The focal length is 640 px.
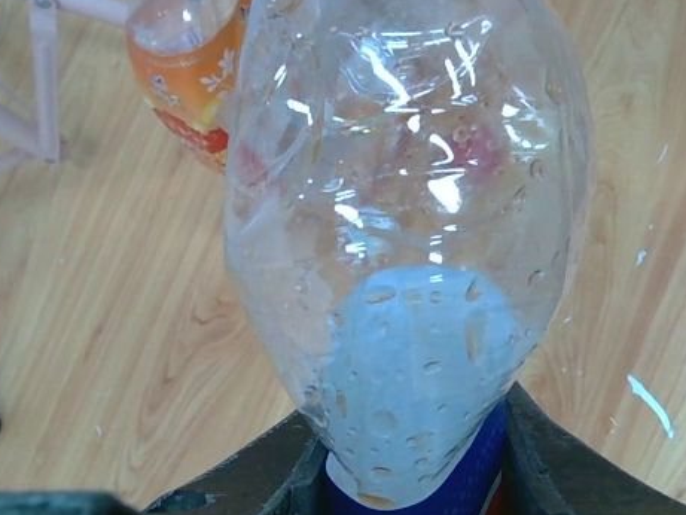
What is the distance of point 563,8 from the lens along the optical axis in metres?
0.355

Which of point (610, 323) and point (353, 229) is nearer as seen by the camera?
point (353, 229)

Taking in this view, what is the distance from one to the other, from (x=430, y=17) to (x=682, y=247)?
0.263 meters

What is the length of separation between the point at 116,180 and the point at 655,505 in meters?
0.451

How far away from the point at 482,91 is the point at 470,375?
0.033 metres

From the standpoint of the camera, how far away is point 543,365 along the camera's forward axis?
0.302 meters

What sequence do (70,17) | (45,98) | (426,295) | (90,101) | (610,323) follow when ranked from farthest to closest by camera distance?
(70,17) → (90,101) → (45,98) → (610,323) → (426,295)

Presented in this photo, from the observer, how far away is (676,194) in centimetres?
29.7

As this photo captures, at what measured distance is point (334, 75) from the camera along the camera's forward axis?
76 millimetres

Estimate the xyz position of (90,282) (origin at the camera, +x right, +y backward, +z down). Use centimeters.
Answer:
(-16.6, -45.3, 1.7)

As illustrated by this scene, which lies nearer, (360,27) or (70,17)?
(360,27)

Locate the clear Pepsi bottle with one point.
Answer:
(405, 206)

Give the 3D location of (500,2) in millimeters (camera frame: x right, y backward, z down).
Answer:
(19, -79, -31)

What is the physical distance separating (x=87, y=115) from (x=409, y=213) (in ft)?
1.582

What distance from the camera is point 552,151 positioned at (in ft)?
0.254

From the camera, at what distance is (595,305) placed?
0.983 feet

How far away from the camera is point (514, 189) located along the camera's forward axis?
73 millimetres

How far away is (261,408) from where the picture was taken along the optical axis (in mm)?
367
